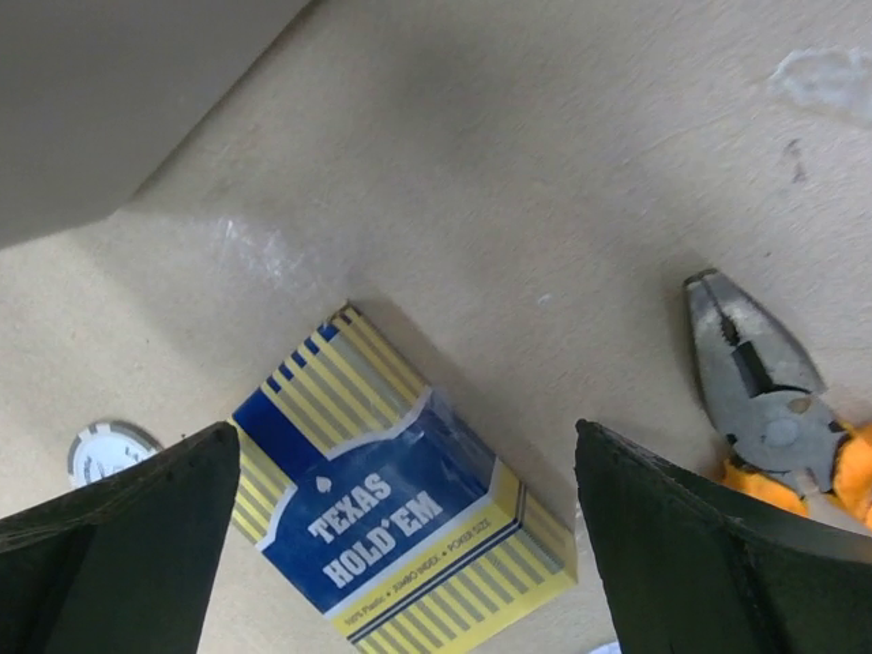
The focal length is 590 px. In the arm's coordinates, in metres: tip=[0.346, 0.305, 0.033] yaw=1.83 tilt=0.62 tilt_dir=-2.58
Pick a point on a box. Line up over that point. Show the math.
Box: pixel (403, 525)
Going straight down, the gripper lands at: (405, 439)
Error right in the image ≈ -0.001 m
Error up in the image ≈ -0.024 m
Image right, in the arm's axes = (cos(yaw), sin(yaw)) = (cos(1.83), sin(1.83)) = (-0.256, 0.967)
Image up, in the arm's axes = (-sin(yaw), cos(yaw)) = (-0.967, -0.256)
Move = error right × image right + error up × image up = -0.001 × (-0.256, 0.967) + (-0.024) × (-0.967, -0.256) = (0.023, 0.005) m
Goal = tip + move = (0.346, 0.305) + (0.023, 0.005) = (0.369, 0.310) m
Distance to move = √(0.023² + 0.005²) = 0.024 m
Already lined up (within 0.02 m)? 0.024 ≥ 0.02, so no
